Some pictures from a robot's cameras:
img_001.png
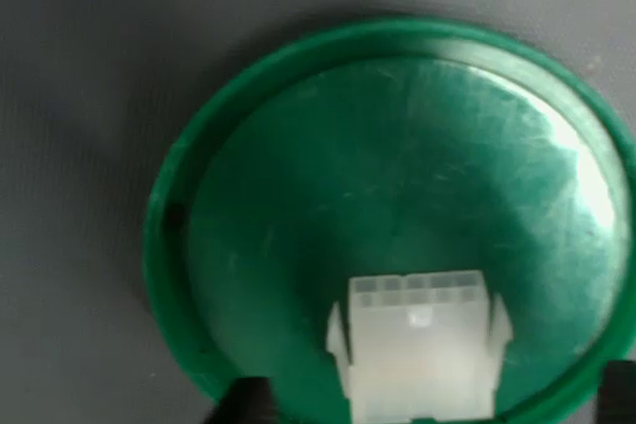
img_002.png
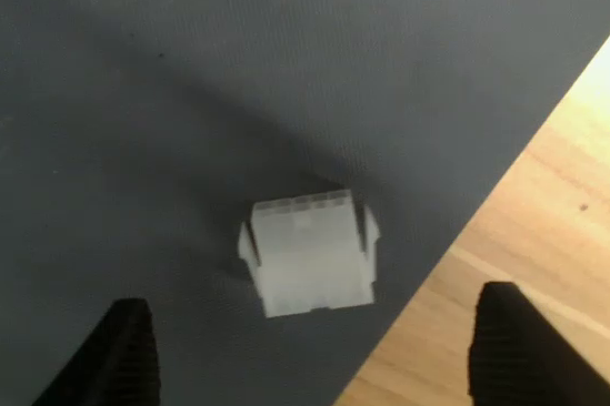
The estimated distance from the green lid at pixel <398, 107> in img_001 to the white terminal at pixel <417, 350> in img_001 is 1.6 in.
